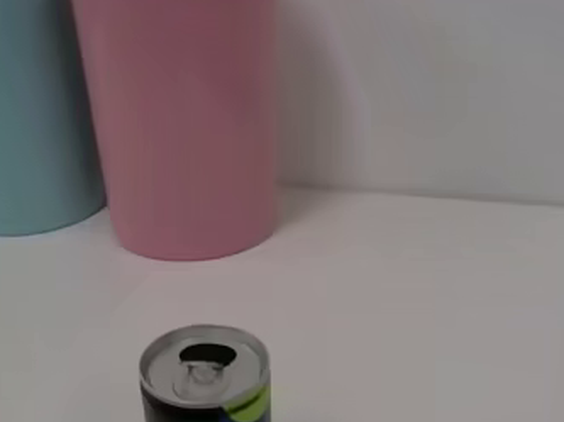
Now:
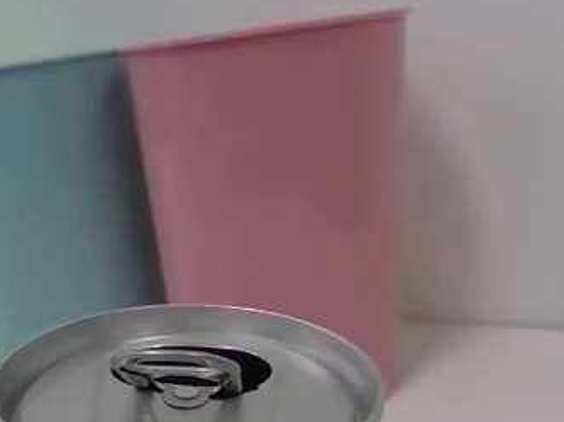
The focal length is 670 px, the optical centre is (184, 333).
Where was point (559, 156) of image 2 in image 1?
[402, 58]
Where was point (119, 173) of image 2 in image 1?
[62, 60]
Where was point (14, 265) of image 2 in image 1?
out of view
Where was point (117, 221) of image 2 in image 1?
[61, 100]
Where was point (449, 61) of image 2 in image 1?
out of view
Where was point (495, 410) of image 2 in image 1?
[339, 250]
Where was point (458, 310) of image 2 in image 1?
[329, 178]
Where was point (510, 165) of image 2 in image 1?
[367, 63]
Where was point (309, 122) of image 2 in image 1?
[204, 31]
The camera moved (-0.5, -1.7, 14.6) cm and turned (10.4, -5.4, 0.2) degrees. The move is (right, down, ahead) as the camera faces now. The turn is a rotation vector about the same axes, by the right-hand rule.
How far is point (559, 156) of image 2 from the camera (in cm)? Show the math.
Same point in image 1: (402, 58)
Lens distortion: too large to triangulate
Depth ≈ 42.5 cm
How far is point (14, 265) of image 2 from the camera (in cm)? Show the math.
Same point in image 1: out of view, so can't triangulate
Depth ≈ 45.1 cm
